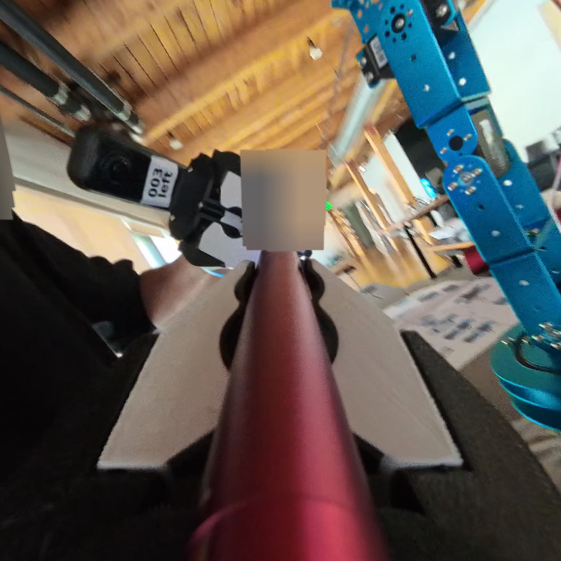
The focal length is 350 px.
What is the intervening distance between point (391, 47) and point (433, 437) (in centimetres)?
20.8

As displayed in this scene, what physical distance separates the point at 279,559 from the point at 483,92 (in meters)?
0.26

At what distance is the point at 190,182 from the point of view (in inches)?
11.45

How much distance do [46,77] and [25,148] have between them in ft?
2.67

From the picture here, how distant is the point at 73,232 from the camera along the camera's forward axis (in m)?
2.76

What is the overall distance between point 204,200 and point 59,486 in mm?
236

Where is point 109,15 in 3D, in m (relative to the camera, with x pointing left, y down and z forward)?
(1.088, -1.675, 2.312)

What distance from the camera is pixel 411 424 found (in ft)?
0.22

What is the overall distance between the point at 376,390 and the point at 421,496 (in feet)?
0.08

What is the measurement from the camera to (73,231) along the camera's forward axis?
279.5cm

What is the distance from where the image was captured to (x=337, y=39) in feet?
14.90

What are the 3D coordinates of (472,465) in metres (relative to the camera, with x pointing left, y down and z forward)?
(-0.035, 0.034, 0.060)

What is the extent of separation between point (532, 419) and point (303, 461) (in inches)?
8.94

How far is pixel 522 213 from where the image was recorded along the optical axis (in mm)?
233

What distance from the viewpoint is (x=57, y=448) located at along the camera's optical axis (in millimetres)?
64

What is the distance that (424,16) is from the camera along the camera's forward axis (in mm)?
182

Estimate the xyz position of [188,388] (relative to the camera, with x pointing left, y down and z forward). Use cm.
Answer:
(2.0, 2.5, 7.7)

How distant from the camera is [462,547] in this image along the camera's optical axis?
0.05 metres
